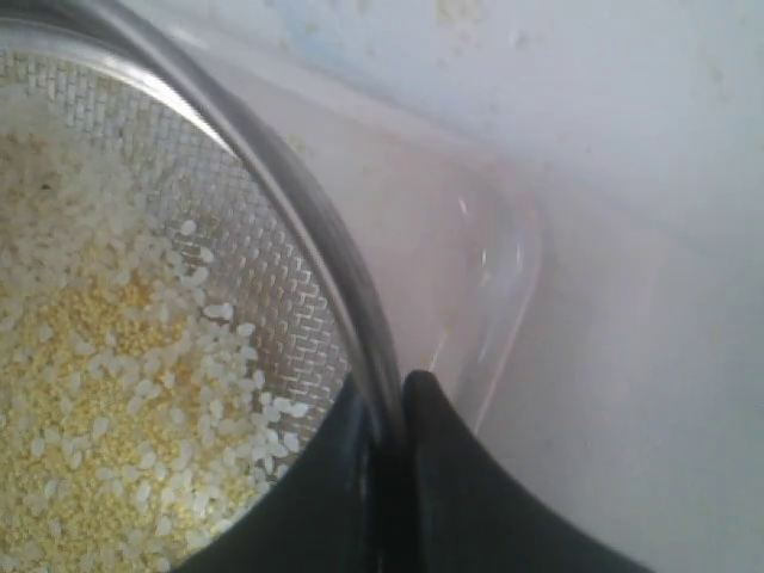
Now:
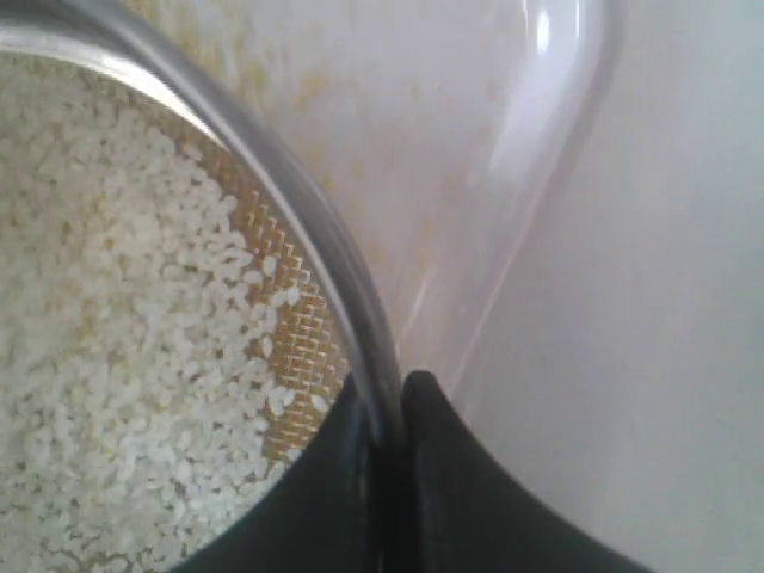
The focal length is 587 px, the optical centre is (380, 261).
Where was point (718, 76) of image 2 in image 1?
[644, 255]
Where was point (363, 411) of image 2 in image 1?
on the gripper
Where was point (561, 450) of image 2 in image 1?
out of view
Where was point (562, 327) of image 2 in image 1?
hidden
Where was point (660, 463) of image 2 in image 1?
out of view
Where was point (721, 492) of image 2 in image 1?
out of view
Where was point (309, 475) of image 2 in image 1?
on the gripper
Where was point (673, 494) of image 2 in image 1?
out of view
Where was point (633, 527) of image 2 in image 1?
out of view
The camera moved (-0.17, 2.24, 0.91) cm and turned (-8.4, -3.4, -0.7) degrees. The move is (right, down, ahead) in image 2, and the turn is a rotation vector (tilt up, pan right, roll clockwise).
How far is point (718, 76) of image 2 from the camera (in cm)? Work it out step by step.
In image 1: (644, 255)
Lens distortion: small
With the camera's turn undone = (644, 255) rotated by (8.4, 3.4, 0.7) degrees = (691, 170)
Disparity in y = 170 - 76 = 94 px
Pixels from centre = 170 - 261 = -91 px
Depth = (focal length * move down - pixels from centre * move ahead) / disparity = (587 * 2.24 - (-91) * 0.91) / 94 = (1314.88 - (-82.81)) / 94 = 1397.69 / 94 = 14.9 cm
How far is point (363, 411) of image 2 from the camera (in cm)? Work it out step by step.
In image 1: it moves with the camera, so can't triangulate
Depth by eye: about 9.8 cm
